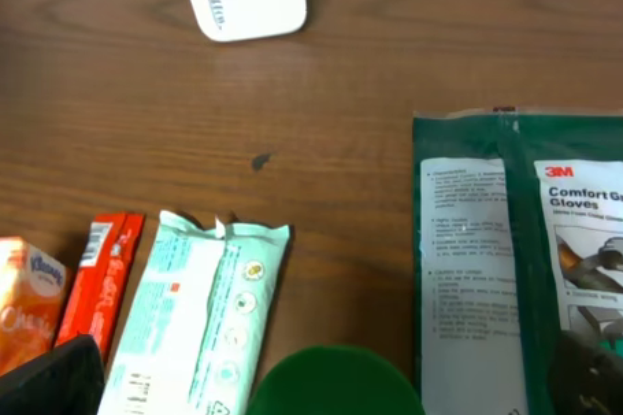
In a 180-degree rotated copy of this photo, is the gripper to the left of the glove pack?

no

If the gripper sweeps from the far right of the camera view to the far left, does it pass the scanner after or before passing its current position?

after

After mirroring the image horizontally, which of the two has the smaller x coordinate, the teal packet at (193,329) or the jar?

the jar

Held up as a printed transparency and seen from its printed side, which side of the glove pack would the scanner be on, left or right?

left

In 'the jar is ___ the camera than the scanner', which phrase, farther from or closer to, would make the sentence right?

closer to

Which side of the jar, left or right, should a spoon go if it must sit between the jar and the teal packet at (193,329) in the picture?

left

